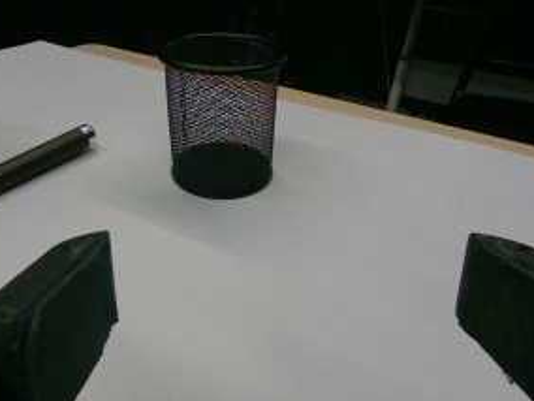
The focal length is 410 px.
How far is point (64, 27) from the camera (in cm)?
152.2
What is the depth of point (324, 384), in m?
0.193
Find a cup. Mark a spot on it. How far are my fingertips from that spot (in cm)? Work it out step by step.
Where the fingertips would meet: pixel (281, 249), depth ~ 11.2 cm
Cup: pixel (224, 132), depth ~ 27.7 cm
Forward = object depth - fingertip depth = 27.7 - 11.2 = 16.5 cm
Right of the fingertips ~ -2.5 cm
Down from the fingertips ~ -6.9 cm
Total distance = sqrt(forward**2 + right**2 + down**2) = sqrt(16.5**2 + (-2.5)**2 + (-6.9)**2) = 18.1 cm
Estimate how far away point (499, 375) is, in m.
0.201
